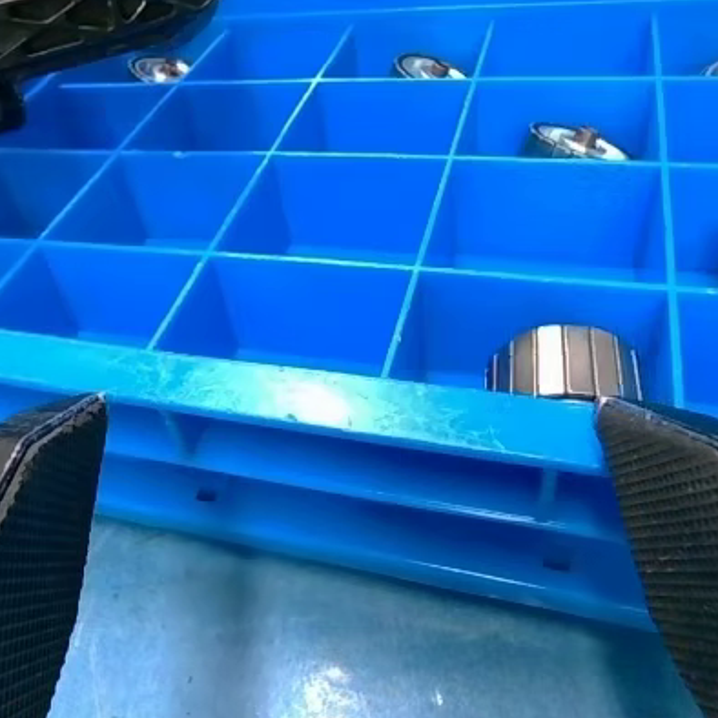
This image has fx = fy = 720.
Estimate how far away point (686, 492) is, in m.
0.08
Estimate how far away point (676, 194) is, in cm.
17.7
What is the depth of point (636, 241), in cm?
18.5
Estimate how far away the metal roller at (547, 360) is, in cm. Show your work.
Physical size: about 2.6 cm
Edges: (493, 357), (637, 365)
Size in the image = sqrt((637 - 493)^2 + (365 - 357)^2) = 144 px
Distance = focal length * physical size / size in the image = 720 * 2.6 / 144 = 13.0 cm
